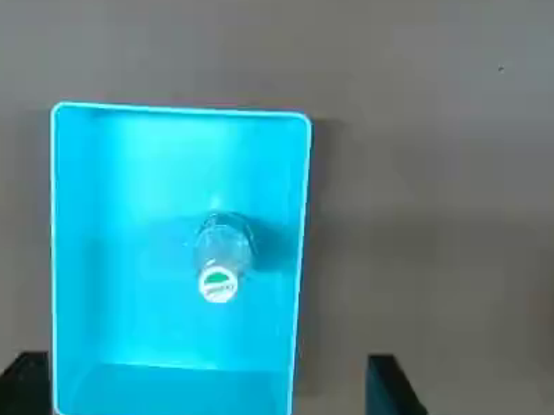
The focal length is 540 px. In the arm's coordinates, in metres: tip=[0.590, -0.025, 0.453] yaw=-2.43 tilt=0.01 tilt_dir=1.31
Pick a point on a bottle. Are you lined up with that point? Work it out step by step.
Bottle: at (224, 246)
Going straight down, the gripper lands at: (242, 180)
Error right in the image ~ -0.015 m
Error up in the image ~ -0.046 m
Image right, in the arm's axes = (cos(yaw), sin(yaw)) = (cos(-2.43), sin(-2.43)) = (-0.757, -0.653)
Image up, in the arm's axes = (-sin(yaw), cos(yaw)) = (0.653, -0.757)
Move = error right * image right + error up * image up = -0.015 * (-0.757, -0.653) + (-0.046) * (0.653, -0.757) = (-0.019, 0.045) m
Target = tip + move = (0.590, -0.025) + (-0.019, 0.045) = (0.571, 0.020) m
Distance to move = sqrt((-0.019)**2 + 0.045**2) = 0.049 m
Lined up (within 0.02 m)? 0.049 >= 0.02, so no
